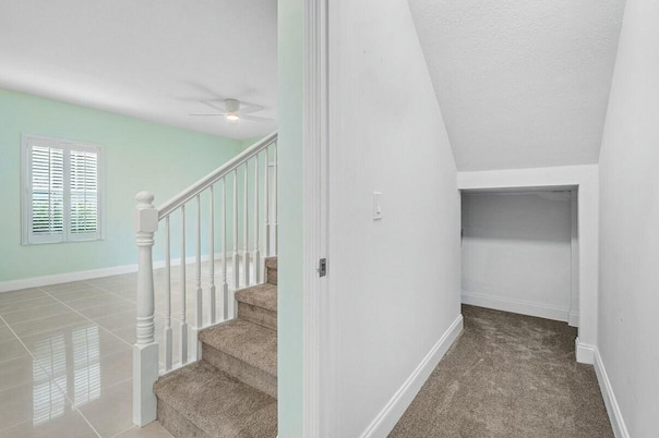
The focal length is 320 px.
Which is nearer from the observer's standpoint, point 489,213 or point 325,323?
point 325,323

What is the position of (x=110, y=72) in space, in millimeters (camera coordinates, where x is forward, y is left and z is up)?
(3458, 2345, 1575)

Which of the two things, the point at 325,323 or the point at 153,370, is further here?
the point at 153,370

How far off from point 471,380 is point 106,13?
11.9 ft

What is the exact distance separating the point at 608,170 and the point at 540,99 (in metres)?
0.54

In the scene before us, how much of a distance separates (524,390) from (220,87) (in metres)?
4.17

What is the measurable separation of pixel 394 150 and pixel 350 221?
0.52m

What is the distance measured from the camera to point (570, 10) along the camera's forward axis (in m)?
1.44

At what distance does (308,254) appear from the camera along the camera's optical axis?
3.46 feet

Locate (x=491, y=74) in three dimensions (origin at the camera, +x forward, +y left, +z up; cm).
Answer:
(180, -93, 83)

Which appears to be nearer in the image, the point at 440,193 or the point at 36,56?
the point at 440,193

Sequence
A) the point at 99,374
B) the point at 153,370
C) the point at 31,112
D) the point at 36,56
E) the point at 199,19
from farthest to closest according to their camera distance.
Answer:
1. the point at 31,112
2. the point at 36,56
3. the point at 199,19
4. the point at 99,374
5. the point at 153,370

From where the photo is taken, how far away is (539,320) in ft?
9.49

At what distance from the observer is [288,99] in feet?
3.75

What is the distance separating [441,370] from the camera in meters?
2.04

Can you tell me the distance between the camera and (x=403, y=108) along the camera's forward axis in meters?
1.59

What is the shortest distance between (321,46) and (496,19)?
1.09 meters

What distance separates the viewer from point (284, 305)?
1.16 meters

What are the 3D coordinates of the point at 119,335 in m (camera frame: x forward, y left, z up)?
(2.70, 1.75, -0.97)

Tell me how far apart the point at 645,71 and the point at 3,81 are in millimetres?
5691

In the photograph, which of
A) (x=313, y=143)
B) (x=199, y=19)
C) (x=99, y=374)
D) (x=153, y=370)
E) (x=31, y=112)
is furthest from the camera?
(x=31, y=112)

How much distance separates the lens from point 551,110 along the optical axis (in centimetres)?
186

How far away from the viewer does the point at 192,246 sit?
610cm
